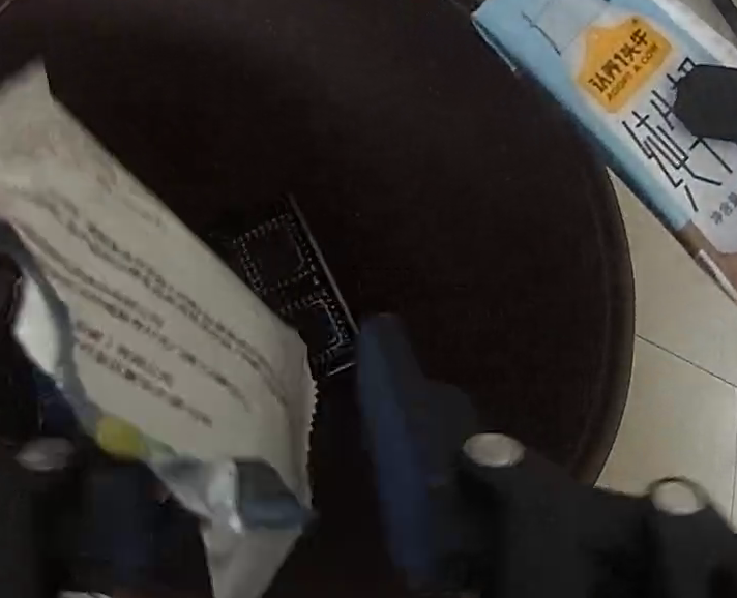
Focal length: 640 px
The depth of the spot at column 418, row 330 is 345 mm.
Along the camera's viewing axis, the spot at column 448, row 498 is 83 mm out.
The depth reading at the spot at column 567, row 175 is 261 mm.
